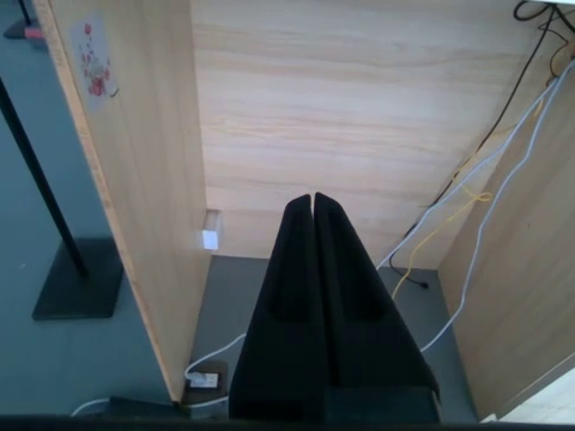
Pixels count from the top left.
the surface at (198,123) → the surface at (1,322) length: 76.7 cm
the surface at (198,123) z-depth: 91.3 cm
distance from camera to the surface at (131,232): 55.0 cm
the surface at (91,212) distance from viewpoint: 131.1 cm
